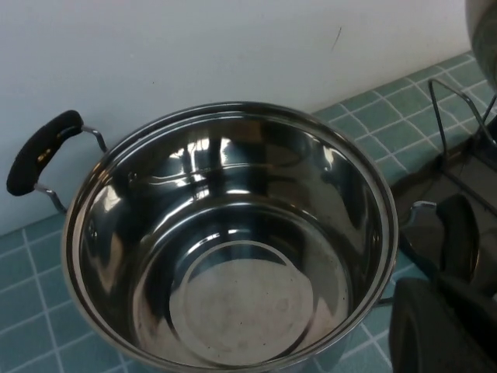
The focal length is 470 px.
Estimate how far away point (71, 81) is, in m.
0.423
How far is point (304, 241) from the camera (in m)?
0.458
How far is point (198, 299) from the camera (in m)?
0.438
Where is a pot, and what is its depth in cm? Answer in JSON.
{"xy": [230, 237], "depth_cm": 47.4}
